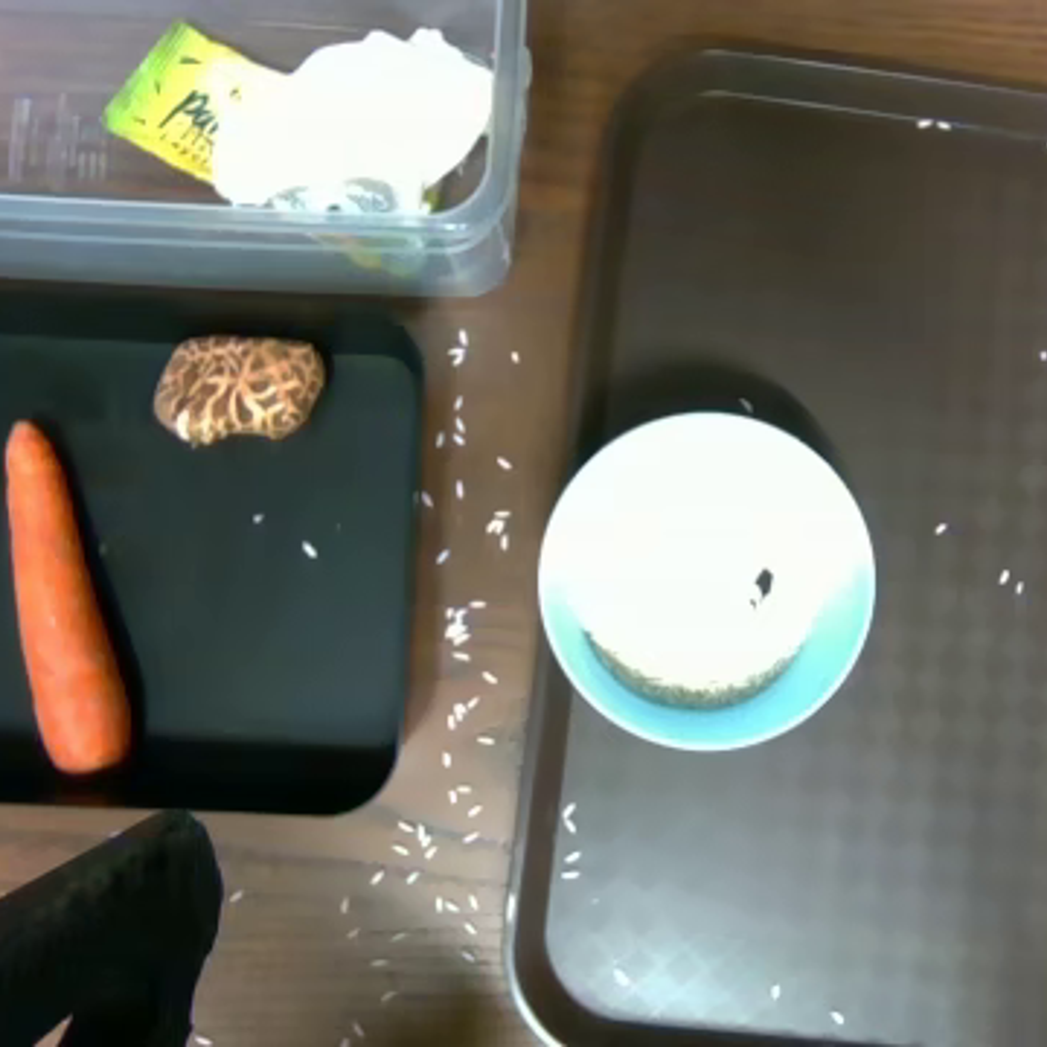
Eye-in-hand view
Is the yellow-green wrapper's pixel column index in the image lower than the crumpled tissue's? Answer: yes
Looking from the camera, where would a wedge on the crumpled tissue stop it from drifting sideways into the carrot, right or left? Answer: left
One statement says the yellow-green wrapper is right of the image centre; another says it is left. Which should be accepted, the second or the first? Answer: the second
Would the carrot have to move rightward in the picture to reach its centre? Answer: yes
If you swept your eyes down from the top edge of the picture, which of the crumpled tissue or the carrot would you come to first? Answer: the crumpled tissue
